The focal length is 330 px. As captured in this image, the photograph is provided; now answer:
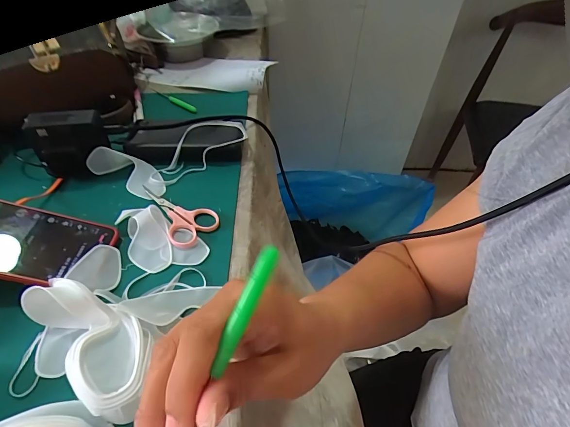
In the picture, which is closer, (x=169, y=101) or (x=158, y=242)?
(x=158, y=242)

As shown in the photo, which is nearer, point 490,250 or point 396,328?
point 490,250

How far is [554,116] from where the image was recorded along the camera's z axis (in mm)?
224

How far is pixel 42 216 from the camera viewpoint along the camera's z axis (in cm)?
33.9

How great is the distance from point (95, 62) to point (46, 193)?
0.20 m

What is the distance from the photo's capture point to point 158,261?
0.34 m

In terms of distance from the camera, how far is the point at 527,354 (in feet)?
0.65

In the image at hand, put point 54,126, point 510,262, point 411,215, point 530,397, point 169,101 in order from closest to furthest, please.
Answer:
point 530,397, point 510,262, point 54,126, point 169,101, point 411,215

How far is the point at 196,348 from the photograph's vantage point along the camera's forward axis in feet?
0.46

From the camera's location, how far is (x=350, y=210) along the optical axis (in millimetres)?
1210

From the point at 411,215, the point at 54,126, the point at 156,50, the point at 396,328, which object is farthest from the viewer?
the point at 411,215

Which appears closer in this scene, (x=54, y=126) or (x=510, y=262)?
(x=510, y=262)

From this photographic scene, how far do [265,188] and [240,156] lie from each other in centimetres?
7.7

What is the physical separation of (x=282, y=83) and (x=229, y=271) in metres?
0.55

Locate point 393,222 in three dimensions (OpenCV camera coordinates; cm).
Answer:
(38.7, 3.4, 118.0)

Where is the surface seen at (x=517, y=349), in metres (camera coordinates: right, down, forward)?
(0.144, 0.084, 0.206)

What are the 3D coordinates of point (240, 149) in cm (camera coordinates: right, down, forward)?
(-6.1, -8.8, 45.3)

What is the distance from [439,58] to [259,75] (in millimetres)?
751

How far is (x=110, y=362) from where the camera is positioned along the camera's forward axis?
253 mm

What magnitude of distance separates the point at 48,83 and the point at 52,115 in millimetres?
138

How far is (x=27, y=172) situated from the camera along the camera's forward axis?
0.43m

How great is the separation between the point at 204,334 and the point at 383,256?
25.8 centimetres

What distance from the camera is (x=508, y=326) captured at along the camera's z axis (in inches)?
8.47
